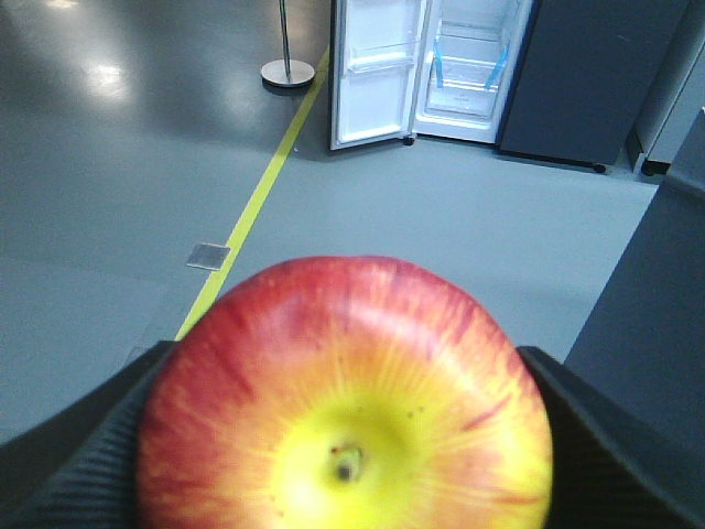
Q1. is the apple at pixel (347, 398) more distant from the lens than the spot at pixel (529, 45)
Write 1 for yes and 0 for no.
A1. 0

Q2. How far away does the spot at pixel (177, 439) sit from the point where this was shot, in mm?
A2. Roughly 84mm

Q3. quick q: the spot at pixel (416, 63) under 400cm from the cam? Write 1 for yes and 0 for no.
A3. 1

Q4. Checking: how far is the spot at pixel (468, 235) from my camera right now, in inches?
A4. Roughly 76.7in

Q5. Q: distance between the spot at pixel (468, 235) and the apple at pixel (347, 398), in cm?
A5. Roughly 191.0cm

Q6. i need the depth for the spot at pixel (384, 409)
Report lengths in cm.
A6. Roughly 8.7cm

